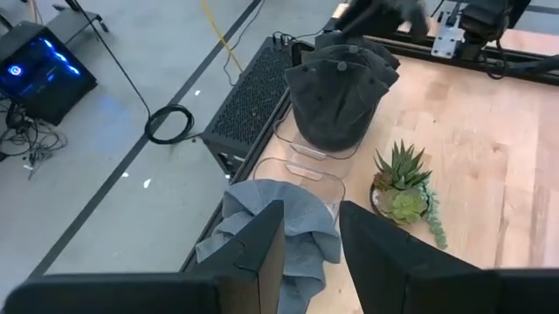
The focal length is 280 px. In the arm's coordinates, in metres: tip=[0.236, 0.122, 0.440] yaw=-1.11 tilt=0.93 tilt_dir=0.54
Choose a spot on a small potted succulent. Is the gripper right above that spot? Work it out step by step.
Small potted succulent: pixel (404, 201)
Going straight down, the gripper lands at: (316, 312)
Gap right in the image ≈ 0.160 m
Gap up in the image ≈ 0.158 m
Image right, in the arm's axes = (cos(yaw), sin(yaw)) = (cos(-1.11), sin(-1.11)) = (0.445, -0.896)
Image up, in the arm's axes = (-sin(yaw), cos(yaw)) = (0.896, 0.445)
Move = gap right * image right + gap up * image up = 0.160 * (0.445, -0.896) + 0.158 * (0.896, 0.445) = (0.213, -0.073) m
Target = tip + move = (0.236, 0.122) + (0.213, -0.073) = (0.449, 0.049) m
Distance to move = sqrt(0.213^2 + (-0.073)^2) = 0.225 m
Lined up (within 0.02 m)? 0.225 >= 0.02, so no
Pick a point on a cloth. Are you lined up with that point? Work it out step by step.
Cloth: pixel (313, 241)
Going straight down, the gripper lands at: (316, 312)
Gap right in the image ≈ 0.001 m
Gap up in the image ≈ 0.076 m
Image right, in the arm's axes = (cos(yaw), sin(yaw)) = (cos(-1.11), sin(-1.11)) = (0.445, -0.896)
Image up, in the arm's axes = (-sin(yaw), cos(yaw)) = (0.896, 0.445)
Move = gap right * image right + gap up * image up = 0.001 * (0.445, -0.896) + 0.076 * (0.896, 0.445) = (0.069, 0.033) m
Target = tip + move = (0.236, 0.122) + (0.069, 0.033) = (0.305, 0.155) m
Distance to move = sqrt(0.069^2 + 0.033^2) = 0.076 m
Lined up (within 0.02 m)? 0.076 >= 0.02, so no
